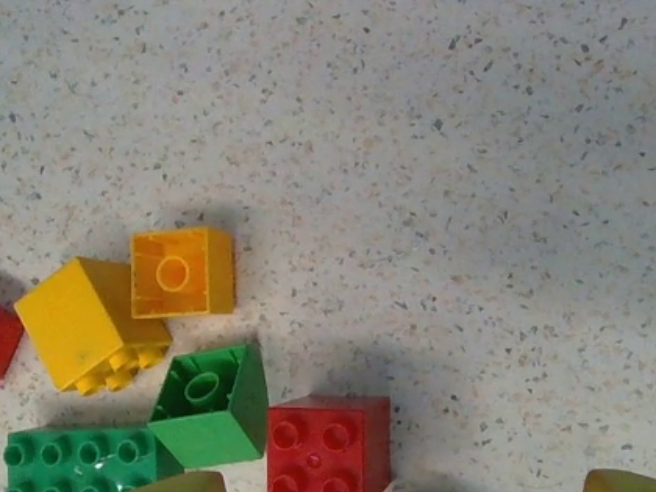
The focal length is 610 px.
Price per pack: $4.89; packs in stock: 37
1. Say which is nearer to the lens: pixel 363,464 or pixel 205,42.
pixel 363,464
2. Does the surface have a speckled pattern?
Yes, the surface is covered in small specks.
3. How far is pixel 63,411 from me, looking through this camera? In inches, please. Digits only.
10.2
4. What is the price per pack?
The price per pack is $4.89.
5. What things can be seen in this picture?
Several toy building bricks lie on a pale speckled surface, with the gripper's finger tips at the bottom edge.
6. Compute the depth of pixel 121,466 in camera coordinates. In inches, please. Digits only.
9.0
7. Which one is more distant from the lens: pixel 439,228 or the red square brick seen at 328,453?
pixel 439,228
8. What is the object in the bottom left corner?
A green toy building brick
